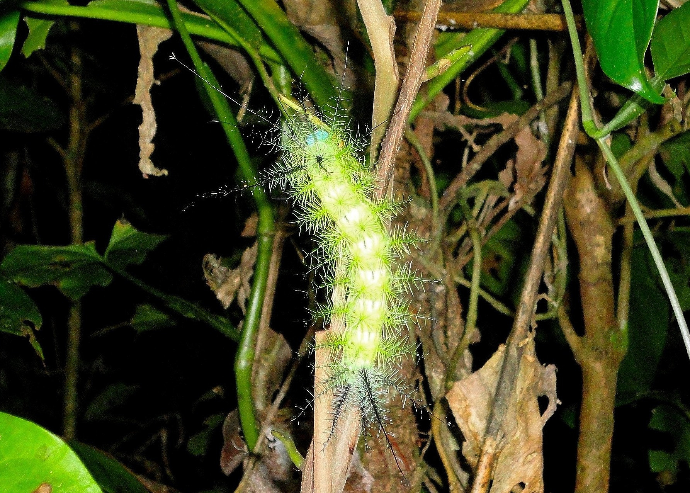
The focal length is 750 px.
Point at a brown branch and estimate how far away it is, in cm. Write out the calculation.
Position in the image: (532, 284)
Edges: (477, 491), (576, 90)
Span in pixels = sqrt((576 - 477)**2 + (491 - 90)**2) = 413 px
Physical span ~ 10.3 cm
Distance = focal length * physical span / span in pixels = 750 * 10.3 / 413 = 18.7 cm
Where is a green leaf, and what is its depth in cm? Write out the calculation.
Position in the image: (129, 245)
Edges: (103, 255), (164, 235)
Span in pixels = sqrt((164 - 103)**2 + (255 - 235)**2) = 64 px
Physical span ~ 2.2 cm
Distance = focal length * physical span / span in pixels = 750 * 2.2 / 64 = 25.8 cm
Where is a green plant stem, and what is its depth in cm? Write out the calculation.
Position in the image: (428, 170)
Edges: (408, 126), (437, 223)
Span in pixels = sqrt((437 - 408)**2 + (223 - 126)**2) = 101 px
Physical span ~ 3.2 cm
Distance = focal length * physical span / span in pixels = 750 * 3.2 / 101 = 23.8 cm
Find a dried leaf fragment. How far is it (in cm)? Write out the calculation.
Position in the image: (144, 96)
Edges: (145, 177), (148, 26)
Span in pixels = sqrt((148 - 145)**2 + (177 - 26)**2) = 151 px
Physical span ~ 4.5 cm
Distance = focal length * physical span / span in pixels = 750 * 4.5 / 151 = 22.4 cm
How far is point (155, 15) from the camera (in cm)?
22.3
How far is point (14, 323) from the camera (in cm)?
22.8
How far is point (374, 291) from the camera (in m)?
0.174
